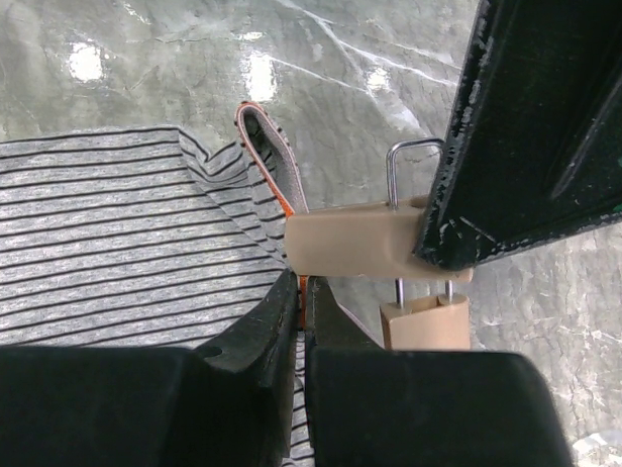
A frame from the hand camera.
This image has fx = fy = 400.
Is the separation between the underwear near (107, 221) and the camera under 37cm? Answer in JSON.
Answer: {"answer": true}
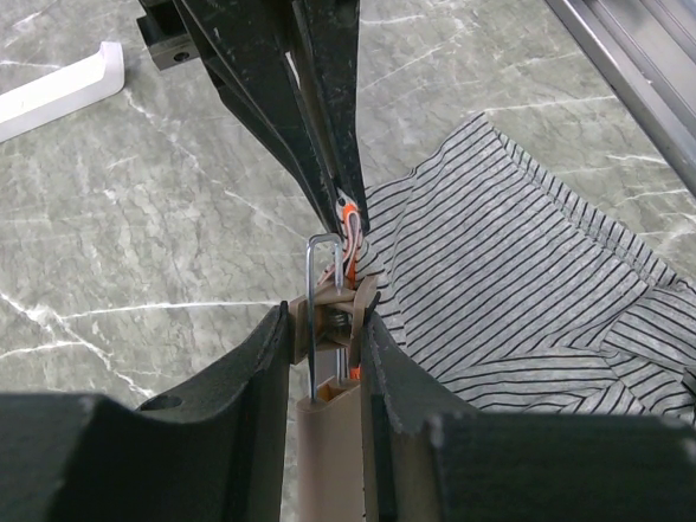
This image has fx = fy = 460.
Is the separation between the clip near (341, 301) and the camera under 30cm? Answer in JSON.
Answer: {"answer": true}
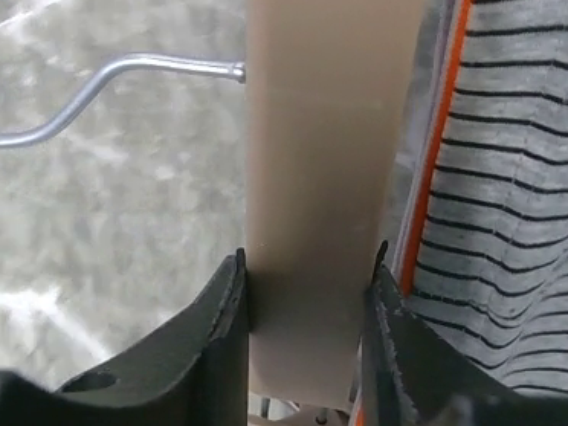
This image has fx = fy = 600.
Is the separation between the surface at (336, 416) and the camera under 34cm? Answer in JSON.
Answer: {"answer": true}
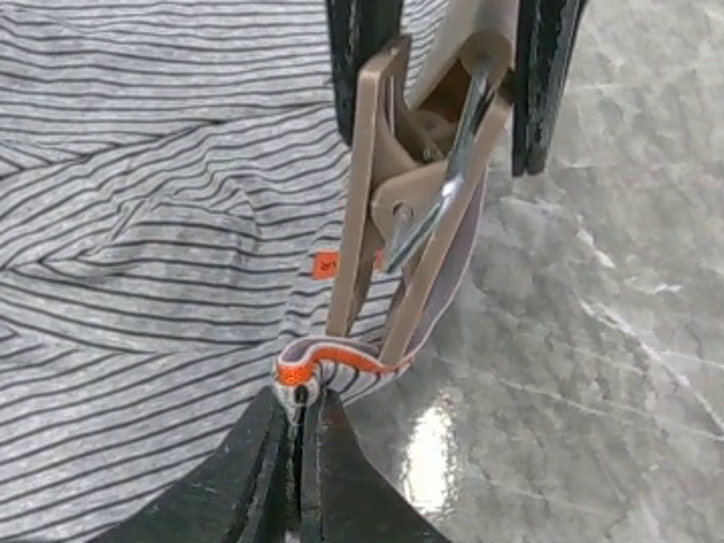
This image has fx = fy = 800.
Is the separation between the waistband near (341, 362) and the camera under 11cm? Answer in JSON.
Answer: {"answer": false}
